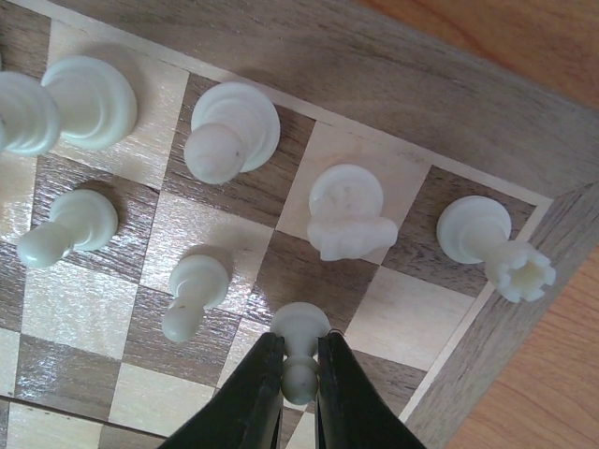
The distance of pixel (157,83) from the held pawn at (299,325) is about 7 centimetres.
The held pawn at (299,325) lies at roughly 9 centimetres from the camera.
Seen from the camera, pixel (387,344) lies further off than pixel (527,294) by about 4 centimetres.
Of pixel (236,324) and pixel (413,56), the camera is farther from pixel (236,324).
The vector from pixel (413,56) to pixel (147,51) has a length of 6 centimetres.
